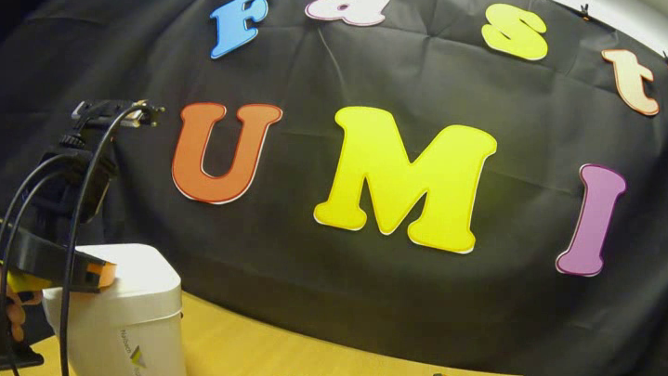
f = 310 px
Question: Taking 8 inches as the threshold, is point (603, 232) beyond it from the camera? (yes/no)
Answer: yes

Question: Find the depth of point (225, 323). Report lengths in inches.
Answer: ~24.6 inches

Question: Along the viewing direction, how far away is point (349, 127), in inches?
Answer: ~25.5 inches

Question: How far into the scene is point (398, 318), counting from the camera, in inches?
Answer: ~22.7 inches

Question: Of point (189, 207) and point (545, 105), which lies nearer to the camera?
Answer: point (545, 105)

